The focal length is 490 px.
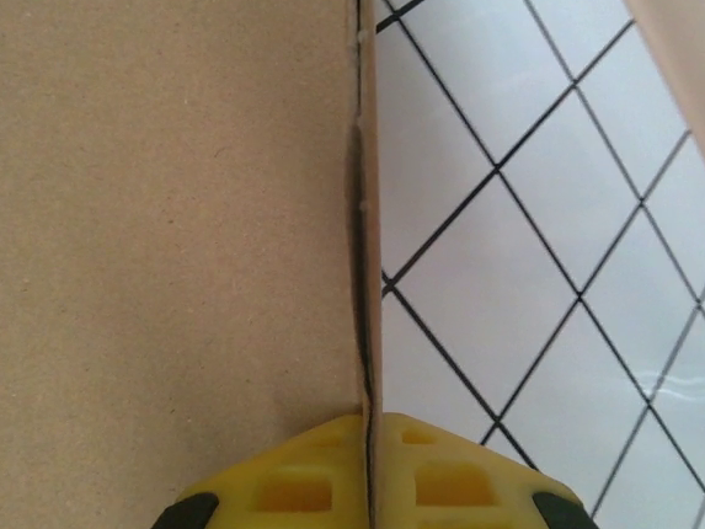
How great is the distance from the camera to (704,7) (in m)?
0.348

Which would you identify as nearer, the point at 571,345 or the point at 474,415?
the point at 474,415

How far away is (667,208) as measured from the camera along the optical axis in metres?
0.359

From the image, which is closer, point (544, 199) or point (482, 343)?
point (482, 343)

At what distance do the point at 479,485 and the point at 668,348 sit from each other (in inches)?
13.74

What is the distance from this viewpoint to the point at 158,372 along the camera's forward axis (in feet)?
0.476

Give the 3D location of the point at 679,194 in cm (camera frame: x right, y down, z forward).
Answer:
(25.4, -5.4, 36.8)

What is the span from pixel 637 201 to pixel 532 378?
0.163 meters

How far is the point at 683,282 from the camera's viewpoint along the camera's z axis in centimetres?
36.0

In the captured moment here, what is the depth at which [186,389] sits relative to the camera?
146 millimetres

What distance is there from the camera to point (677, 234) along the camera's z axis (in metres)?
0.362

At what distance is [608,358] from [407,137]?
0.198 metres

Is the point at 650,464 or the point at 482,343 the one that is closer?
the point at 482,343

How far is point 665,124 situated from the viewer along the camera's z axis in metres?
0.366

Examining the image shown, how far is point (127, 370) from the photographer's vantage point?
0.472 feet

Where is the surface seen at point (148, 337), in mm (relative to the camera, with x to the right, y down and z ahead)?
(-60, 22, 145)

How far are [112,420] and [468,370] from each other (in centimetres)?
17.4
